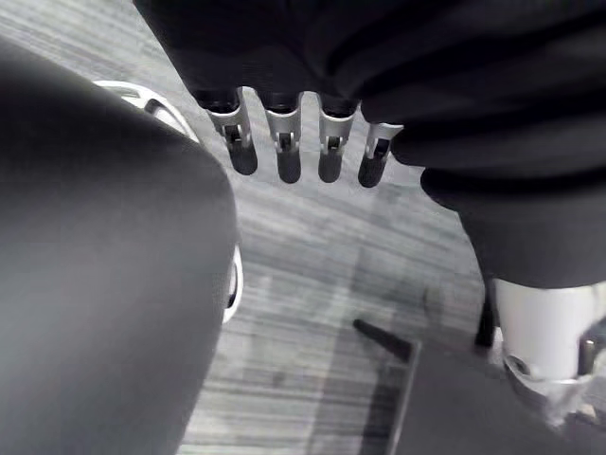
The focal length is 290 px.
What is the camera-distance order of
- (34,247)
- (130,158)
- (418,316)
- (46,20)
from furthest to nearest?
(418,316) → (46,20) → (130,158) → (34,247)

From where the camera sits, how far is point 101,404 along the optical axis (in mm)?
76

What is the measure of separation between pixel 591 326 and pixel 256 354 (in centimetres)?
64.3

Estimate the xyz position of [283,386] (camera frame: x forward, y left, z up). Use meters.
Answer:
(0.663, 0.062, -0.347)

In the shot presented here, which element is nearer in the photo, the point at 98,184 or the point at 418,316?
the point at 98,184

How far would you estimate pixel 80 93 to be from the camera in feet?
0.265

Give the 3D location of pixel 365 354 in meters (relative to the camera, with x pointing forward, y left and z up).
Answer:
(0.731, -0.140, -0.303)

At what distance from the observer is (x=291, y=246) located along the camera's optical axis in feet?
2.223

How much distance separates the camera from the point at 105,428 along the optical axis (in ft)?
0.259

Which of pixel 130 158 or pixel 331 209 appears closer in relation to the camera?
pixel 130 158

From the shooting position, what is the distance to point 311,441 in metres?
0.690

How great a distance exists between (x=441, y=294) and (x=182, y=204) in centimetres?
84.2

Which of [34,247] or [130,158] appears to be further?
[130,158]

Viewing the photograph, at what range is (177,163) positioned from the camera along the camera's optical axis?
107 millimetres

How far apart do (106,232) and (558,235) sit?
11.4cm

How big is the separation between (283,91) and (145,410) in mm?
111

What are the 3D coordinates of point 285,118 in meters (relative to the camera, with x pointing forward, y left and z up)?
(0.129, 0.011, 0.053)

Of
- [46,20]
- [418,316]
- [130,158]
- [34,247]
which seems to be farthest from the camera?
[418,316]

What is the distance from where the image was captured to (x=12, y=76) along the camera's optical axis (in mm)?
65

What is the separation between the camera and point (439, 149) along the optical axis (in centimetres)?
6.7

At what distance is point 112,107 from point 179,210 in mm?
37

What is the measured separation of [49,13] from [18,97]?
74.5 cm

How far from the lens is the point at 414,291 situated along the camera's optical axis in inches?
30.90
